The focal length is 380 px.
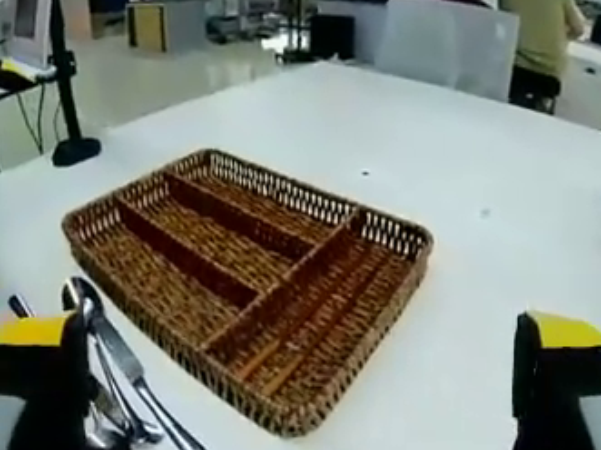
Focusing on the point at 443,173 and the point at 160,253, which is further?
the point at 443,173

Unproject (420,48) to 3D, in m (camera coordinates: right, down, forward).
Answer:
(0.376, -0.533, 1.052)

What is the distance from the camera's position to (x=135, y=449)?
0.797ft

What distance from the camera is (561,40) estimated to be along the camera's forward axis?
63.70 inches

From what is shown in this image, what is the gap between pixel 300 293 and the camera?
0.380m

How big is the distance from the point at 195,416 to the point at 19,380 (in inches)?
9.46

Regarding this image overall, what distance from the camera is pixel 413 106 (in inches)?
33.62

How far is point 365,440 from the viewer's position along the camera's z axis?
263 mm

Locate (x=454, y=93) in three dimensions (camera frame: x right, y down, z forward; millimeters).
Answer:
(432, -351, 958)

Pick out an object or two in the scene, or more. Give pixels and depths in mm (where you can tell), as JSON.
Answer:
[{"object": "utensils", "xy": [118, 387], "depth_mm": 287}, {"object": "tray", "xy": [246, 274]}]

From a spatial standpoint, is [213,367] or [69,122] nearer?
[213,367]

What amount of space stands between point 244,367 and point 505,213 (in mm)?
413

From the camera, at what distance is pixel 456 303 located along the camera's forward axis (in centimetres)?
37.4

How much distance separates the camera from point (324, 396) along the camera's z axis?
253 mm

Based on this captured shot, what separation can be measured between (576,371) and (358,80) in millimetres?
1062

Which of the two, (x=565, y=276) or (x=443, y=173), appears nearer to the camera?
(x=565, y=276)

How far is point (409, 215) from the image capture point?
503mm

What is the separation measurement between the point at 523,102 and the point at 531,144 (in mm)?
1681
